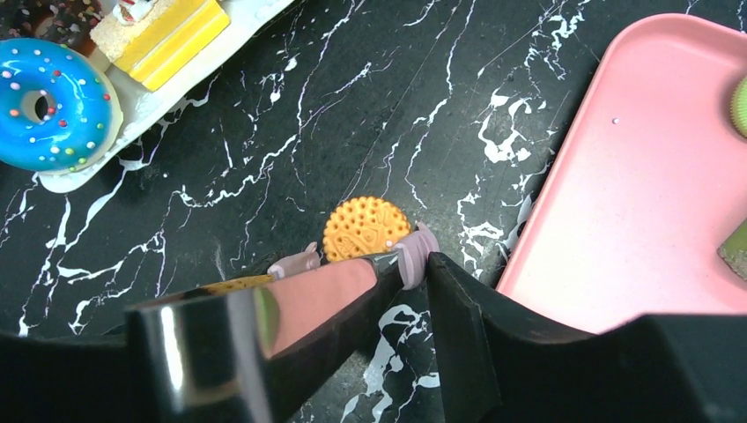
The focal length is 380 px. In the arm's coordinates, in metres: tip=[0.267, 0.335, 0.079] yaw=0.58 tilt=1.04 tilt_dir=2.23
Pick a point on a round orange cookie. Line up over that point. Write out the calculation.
Round orange cookie: at (366, 229)
Spot straight below the gripper: (373, 265)
Error right in the picture ≈ -0.003 m
Error up in the picture ≈ 0.020 m
Picture right, in the arm's axes = (cos(yaw), sin(yaw)) = (cos(0.58), sin(0.58)) = (0.836, 0.548)
Picture up, in the arm's axes = (-sin(yaw), cos(yaw)) = (-0.548, 0.836)
Move = error right * picture right + error up * picture up = -0.003 * (0.836, 0.548) + 0.020 * (-0.548, 0.836) = (-0.013, 0.015) m
Target = tip + move = (0.267, 0.335) + (-0.013, 0.015) = (0.254, 0.350) m
Length of the move = sqrt((-0.013)^2 + 0.015^2) = 0.01985 m
Lined up before the move (within 0.02 m)? 0.01985 < 0.02, so yes
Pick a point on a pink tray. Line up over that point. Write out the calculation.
Pink tray: at (634, 203)
Spot straight below the gripper: (373, 265)
Error right in the picture ≈ 0.139 m
Error up in the picture ≈ 0.031 m
Picture right, in the arm's axes = (cos(yaw), sin(yaw)) = (cos(0.58), sin(0.58)) = (0.836, 0.548)
Picture up, in the arm's axes = (-sin(yaw), cos(yaw)) = (-0.548, 0.836)
Move = error right * picture right + error up * picture up = 0.139 * (0.836, 0.548) + 0.031 * (-0.548, 0.836) = (0.099, 0.102) m
Target = tip + move = (0.267, 0.335) + (0.099, 0.102) = (0.366, 0.437) m
Length of the move = sqrt(0.099^2 + 0.102^2) = 0.142 m
Lined up before the move (within 0.02 m)? 0.142 >= 0.02, so no
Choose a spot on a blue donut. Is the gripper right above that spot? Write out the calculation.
Blue donut: at (48, 106)
Spot straight below the gripper: (373, 265)
Error right in the picture ≈ -0.167 m
Error up in the picture ≈ 0.084 m
Picture right, in the arm's axes = (cos(yaw), sin(yaw)) = (cos(0.58), sin(0.58)) = (0.836, 0.548)
Picture up, in the arm's axes = (-sin(yaw), cos(yaw)) = (-0.548, 0.836)
Move = error right * picture right + error up * picture up = -0.167 * (0.836, 0.548) + 0.084 * (-0.548, 0.836) = (-0.186, -0.021) m
Target = tip + move = (0.267, 0.335) + (-0.186, -0.021) = (0.081, 0.314) m
Length of the move = sqrt((-0.186)^2 + (-0.021)^2) = 0.187 m
Lined up (within 0.02 m)? 0.187 >= 0.02, so no
